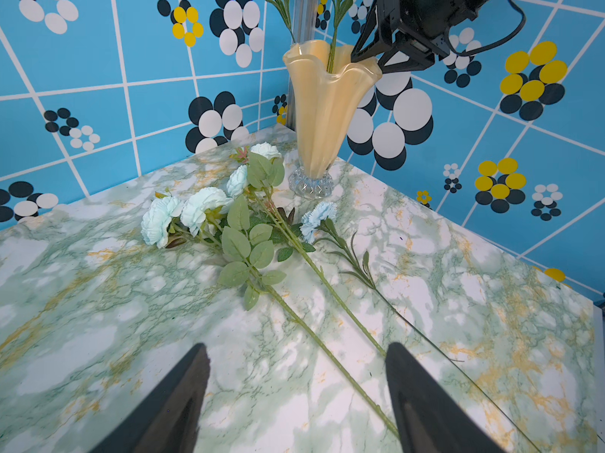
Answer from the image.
Tell me the along-axis distance from the gripper's tips to the stem at 266,288. In millimetres, please. Reply in plain English.

Looks like 195 mm.

Exercise: find the lateral displacement from the fingertips to the bloom at 165,208. In millimetres, please. Reply in plain English.

184 mm to the left, more or less.

Along the approach direction, how far is the bloom at 165,208 past the fingertips in millimetres? Reply in plain English.

It's 268 mm.

